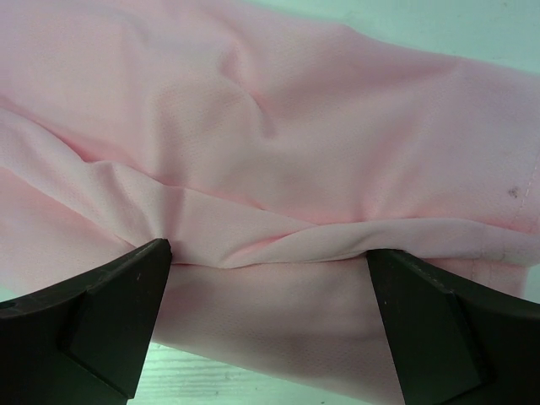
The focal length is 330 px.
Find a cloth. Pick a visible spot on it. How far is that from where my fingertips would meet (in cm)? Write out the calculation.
Where the fingertips would meet: pixel (267, 247), depth ≈ 14.9 cm
Cloth: pixel (295, 126), depth ≈ 15.4 cm
Ahead = object depth - fingertip depth = 15.4 - 14.9 = 0.5 cm
Right of the fingertips ≈ 1.3 cm
Down from the fingertips ≈ -5.5 cm
Straight-line distance = √(ahead² + right² + down²) = √(0.5² + 1.3² + (-5.5)²) = 5.7 cm
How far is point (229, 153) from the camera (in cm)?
15.4
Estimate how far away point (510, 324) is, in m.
0.06
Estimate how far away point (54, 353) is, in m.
0.07
